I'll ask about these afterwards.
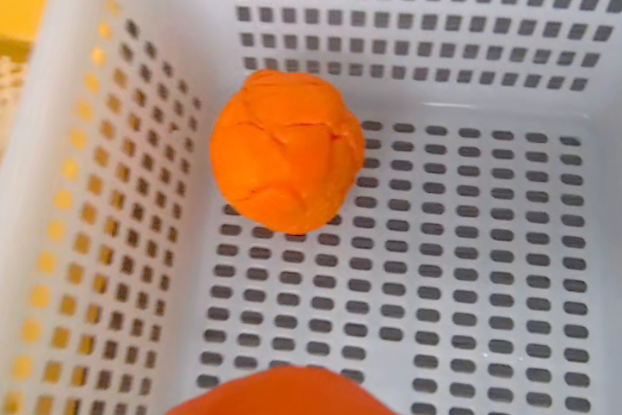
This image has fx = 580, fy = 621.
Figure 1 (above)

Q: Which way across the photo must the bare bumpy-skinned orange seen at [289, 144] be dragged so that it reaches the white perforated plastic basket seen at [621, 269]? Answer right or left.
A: right
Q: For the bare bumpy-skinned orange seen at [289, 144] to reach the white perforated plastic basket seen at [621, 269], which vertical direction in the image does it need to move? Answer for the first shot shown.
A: down
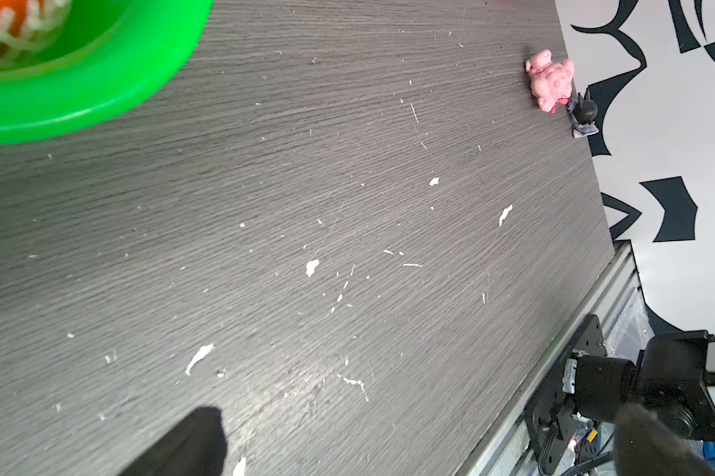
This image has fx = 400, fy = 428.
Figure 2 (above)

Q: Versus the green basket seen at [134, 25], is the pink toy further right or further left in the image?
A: right
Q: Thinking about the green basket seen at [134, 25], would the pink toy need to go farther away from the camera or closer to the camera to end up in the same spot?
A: closer
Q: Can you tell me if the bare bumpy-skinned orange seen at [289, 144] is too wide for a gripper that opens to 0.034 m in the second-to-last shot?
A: yes
